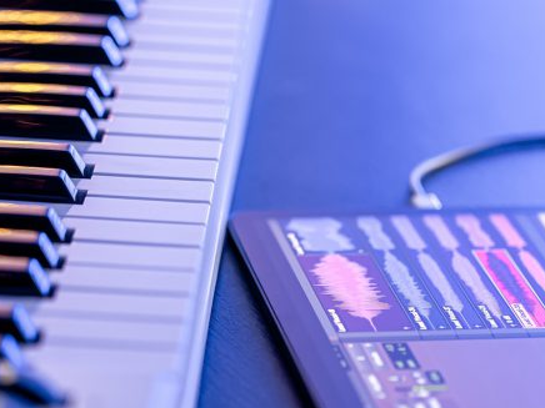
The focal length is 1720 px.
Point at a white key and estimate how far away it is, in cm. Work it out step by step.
Location: (113, 306)
Edge pixels: (29, 305), (189, 307)
Size in the image = sqrt((189 - 29)**2 + (307 - 305)**2) = 160 px
Real size ~ 5.2 cm
Depth = focal length * real size / size in the image = 1720 * 5.2 / 160 = 55.9 cm
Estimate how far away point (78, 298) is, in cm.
56.3
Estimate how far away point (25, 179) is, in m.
0.61
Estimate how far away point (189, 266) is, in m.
0.58
